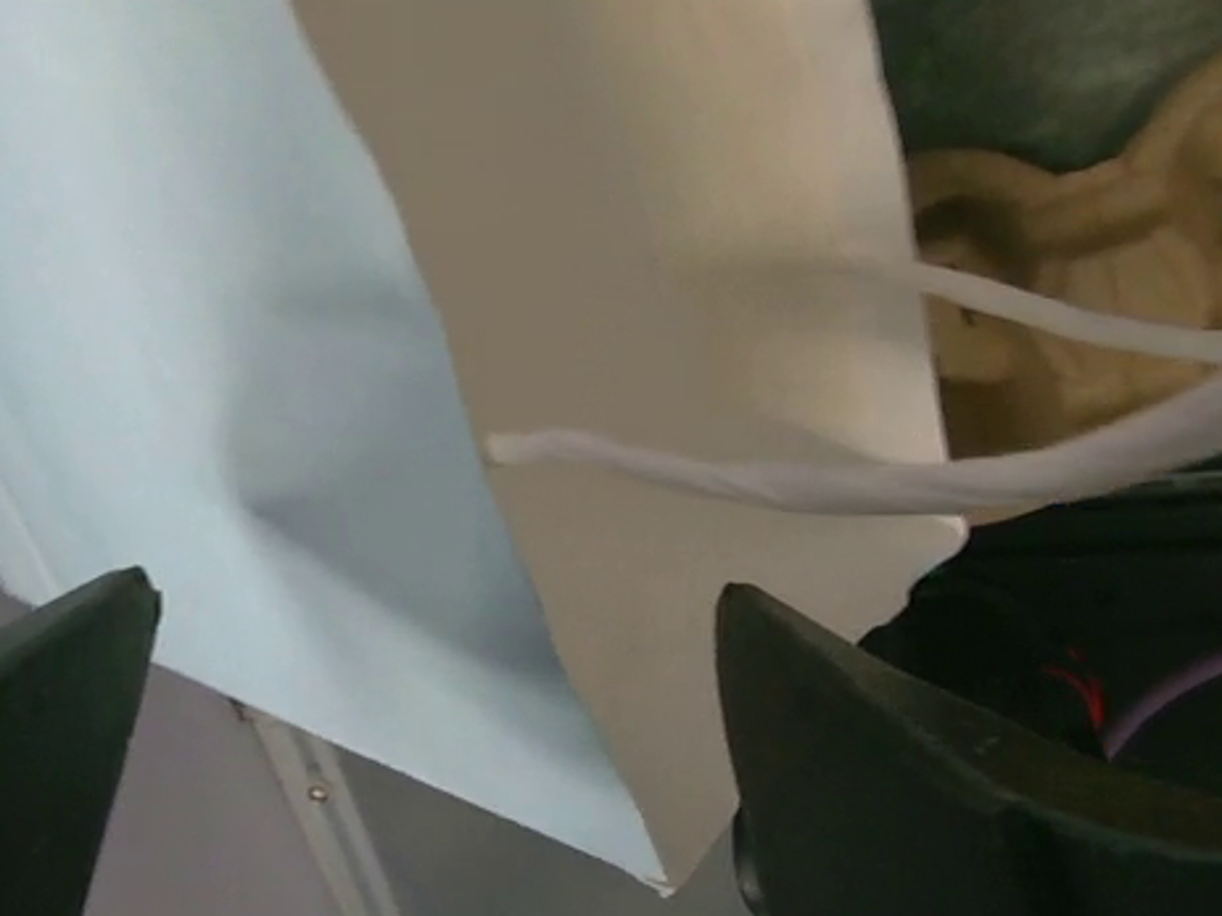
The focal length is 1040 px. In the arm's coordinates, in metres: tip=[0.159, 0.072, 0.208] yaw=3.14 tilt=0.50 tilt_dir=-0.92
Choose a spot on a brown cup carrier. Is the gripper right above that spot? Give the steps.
Brown cup carrier: pixel (1194, 230)
Spot straight below the gripper: (664, 238)
Gap right in the image ≈ 0.132 m
Gap up in the image ≈ 0.022 m
Image right, in the arm's axes = (cos(yaw), sin(yaw)) = (cos(3.14), sin(3.14)) = (-1.000, 0.002)
Image up, in the arm's axes = (-sin(yaw), cos(yaw)) = (-0.002, -1.000)
Move = gap right × image right + gap up × image up = 0.132 × (-1.000, 0.002) + 0.022 × (-0.002, -1.000) = (-0.132, -0.022) m
New position = tip + move = (0.159, 0.072) + (-0.132, -0.022) = (0.027, 0.050) m
Distance to move = √((-0.132)² + (-0.022)²) = 0.134 m
Lined up (within 0.02 m)? 0.134 ≥ 0.02, so no
